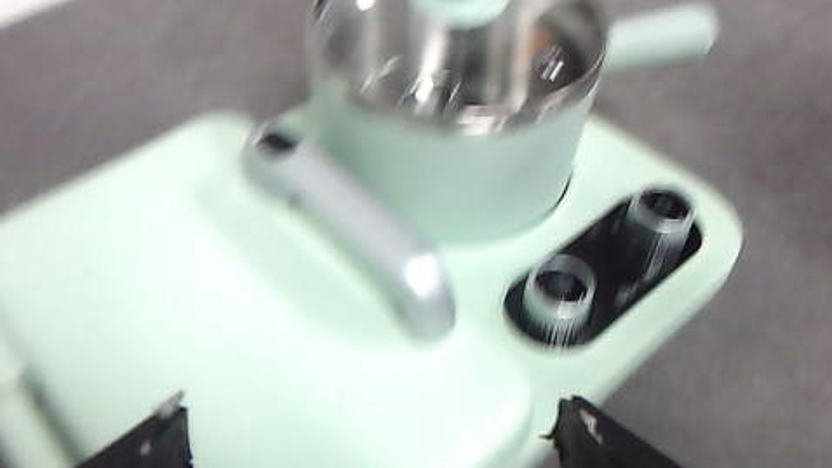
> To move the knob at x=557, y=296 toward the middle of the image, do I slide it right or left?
left
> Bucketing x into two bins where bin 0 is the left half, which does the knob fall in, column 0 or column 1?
column 1
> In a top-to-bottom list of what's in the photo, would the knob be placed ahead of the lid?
no
